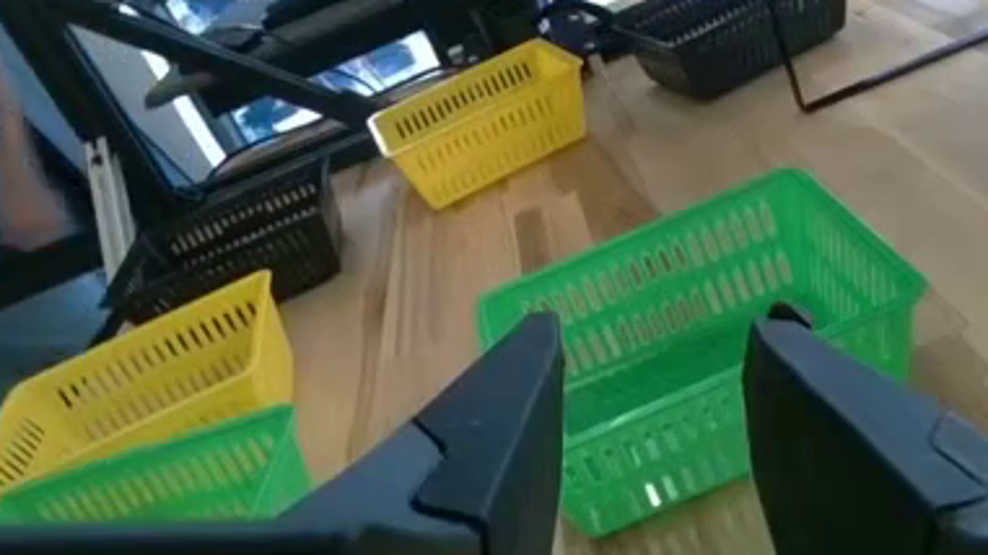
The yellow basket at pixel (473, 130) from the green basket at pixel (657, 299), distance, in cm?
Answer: 25.3cm
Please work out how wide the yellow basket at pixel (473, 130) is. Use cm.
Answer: 8.1cm
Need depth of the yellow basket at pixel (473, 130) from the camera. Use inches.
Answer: 23.1in
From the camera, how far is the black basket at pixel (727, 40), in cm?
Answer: 60.1cm
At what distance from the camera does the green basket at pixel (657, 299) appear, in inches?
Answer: 14.9in
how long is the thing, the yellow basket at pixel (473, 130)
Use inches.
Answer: 5.6in
